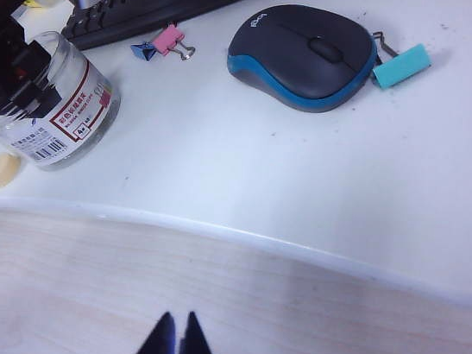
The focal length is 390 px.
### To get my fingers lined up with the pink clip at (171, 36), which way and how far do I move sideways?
Left by 4.0cm.

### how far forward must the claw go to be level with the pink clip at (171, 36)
About 30.0cm.

